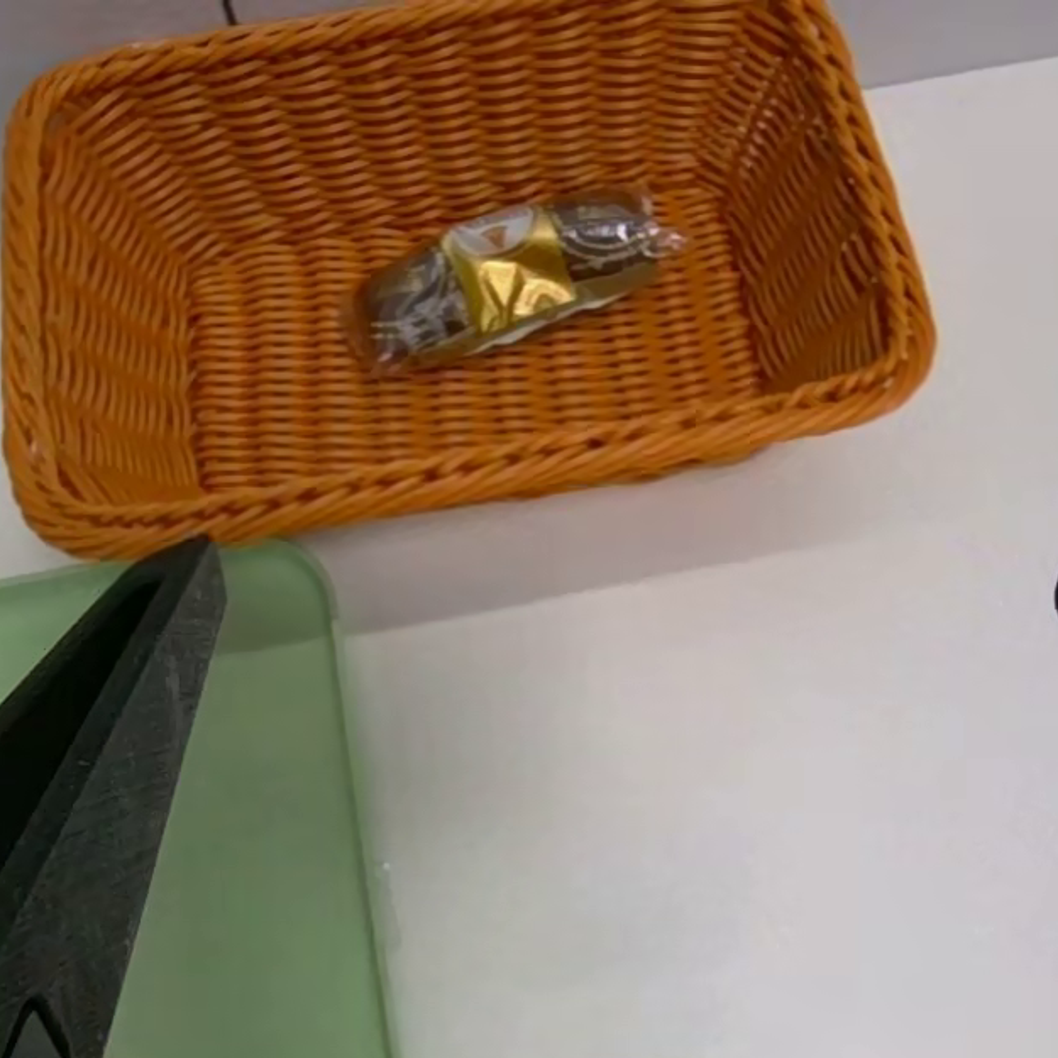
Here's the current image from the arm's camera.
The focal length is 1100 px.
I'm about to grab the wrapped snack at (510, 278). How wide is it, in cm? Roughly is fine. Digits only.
5
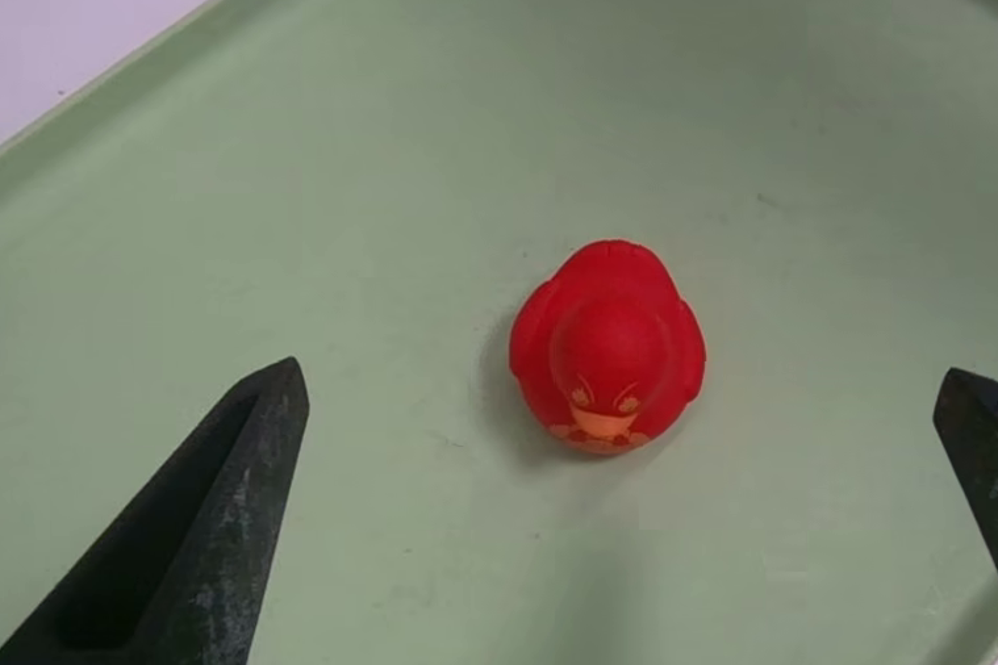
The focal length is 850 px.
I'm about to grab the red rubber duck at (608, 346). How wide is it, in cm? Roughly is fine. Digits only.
4
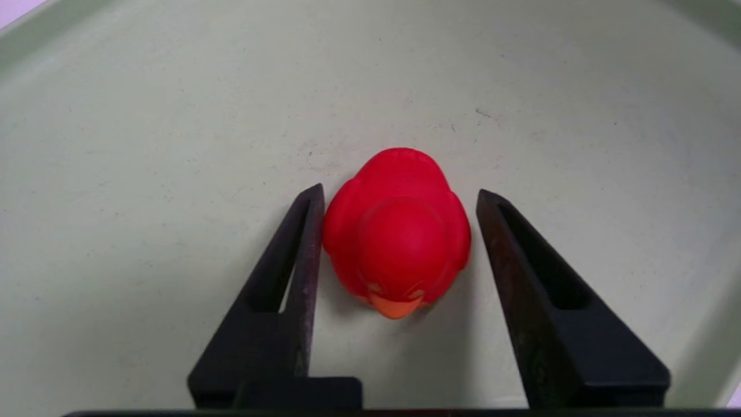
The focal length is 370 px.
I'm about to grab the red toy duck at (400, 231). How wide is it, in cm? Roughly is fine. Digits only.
5
